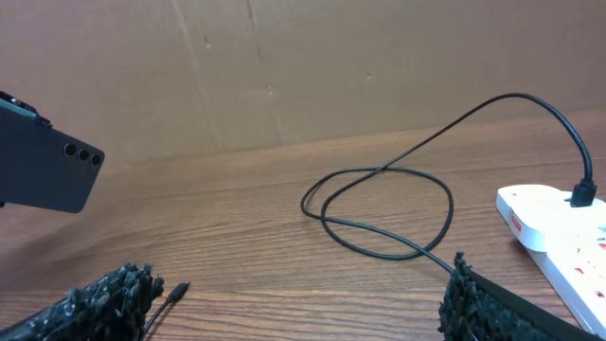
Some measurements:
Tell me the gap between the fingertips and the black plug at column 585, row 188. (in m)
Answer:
~0.304 m
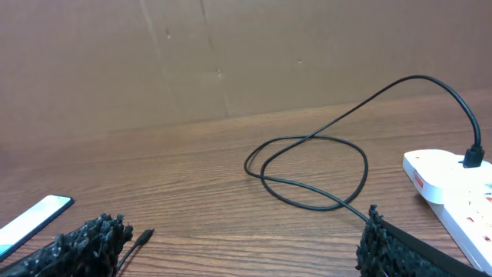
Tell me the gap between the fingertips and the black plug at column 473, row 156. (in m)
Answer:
~0.303 m
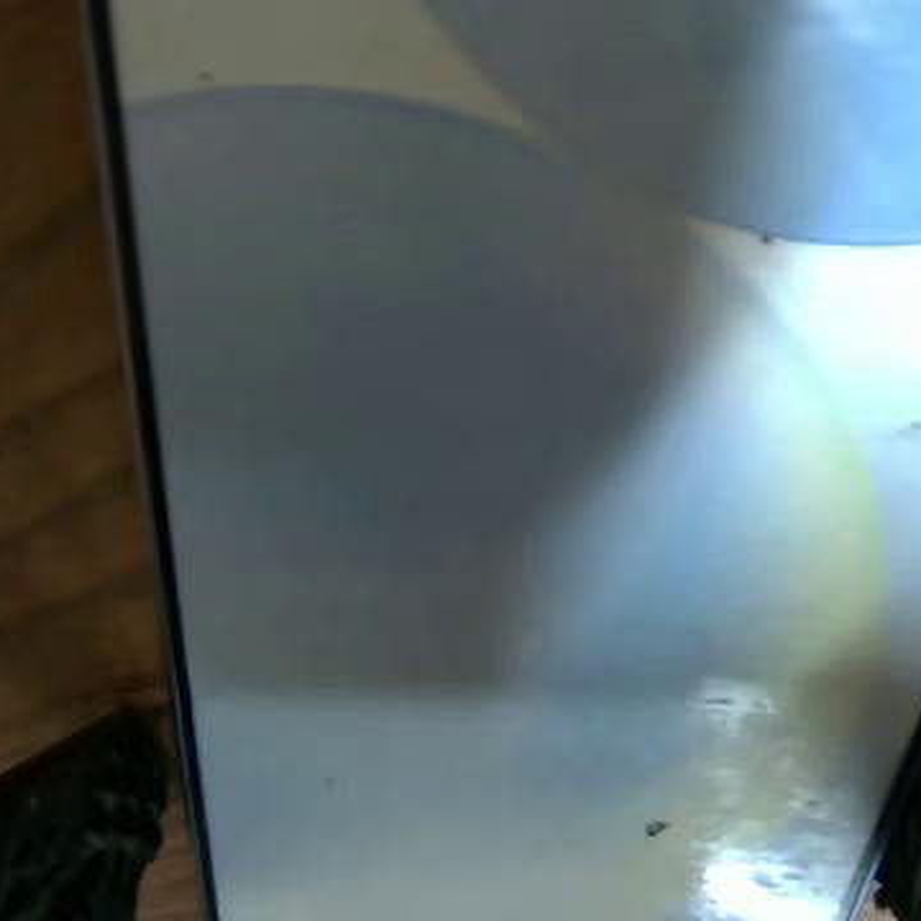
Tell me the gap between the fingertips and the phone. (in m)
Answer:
~0.059 m
